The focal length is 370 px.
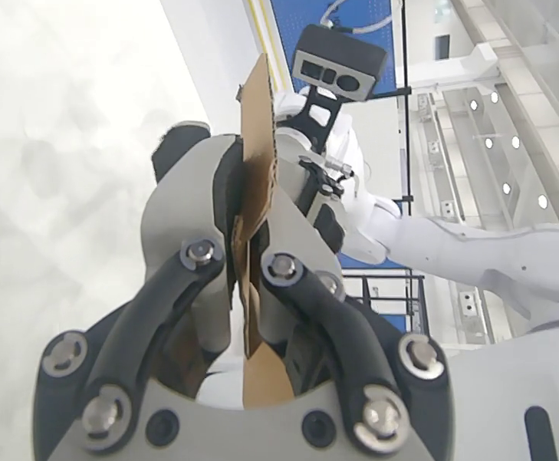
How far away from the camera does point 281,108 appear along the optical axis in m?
0.368

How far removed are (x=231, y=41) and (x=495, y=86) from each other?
4668mm

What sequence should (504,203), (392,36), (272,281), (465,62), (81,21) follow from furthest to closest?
(504,203), (465,62), (392,36), (81,21), (272,281)

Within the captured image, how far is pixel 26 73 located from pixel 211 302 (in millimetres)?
351

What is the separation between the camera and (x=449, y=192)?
584.9 centimetres

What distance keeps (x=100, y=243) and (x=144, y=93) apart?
22.3cm

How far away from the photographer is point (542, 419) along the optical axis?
38.1 centimetres

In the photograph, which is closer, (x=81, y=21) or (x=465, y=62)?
(x=81, y=21)

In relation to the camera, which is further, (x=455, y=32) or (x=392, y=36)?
(x=455, y=32)

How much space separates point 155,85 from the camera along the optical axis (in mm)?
517

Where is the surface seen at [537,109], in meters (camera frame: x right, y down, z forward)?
(3.382, -1.563, 4.770)

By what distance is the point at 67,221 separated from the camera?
0.370m

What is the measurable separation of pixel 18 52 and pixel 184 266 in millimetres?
350

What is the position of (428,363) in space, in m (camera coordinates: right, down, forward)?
(0.028, 0.025, 0.076)

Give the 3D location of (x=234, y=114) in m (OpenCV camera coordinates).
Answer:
(-0.303, -0.777, 2.394)

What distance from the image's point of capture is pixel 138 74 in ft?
1.558

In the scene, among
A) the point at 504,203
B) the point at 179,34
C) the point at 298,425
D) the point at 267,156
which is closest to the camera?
the point at 298,425

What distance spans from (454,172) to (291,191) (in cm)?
619.1

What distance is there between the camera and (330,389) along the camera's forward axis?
0.070m

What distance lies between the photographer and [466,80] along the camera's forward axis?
516.3 cm

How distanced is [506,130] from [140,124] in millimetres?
6186

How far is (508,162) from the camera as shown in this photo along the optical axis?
550.5 centimetres
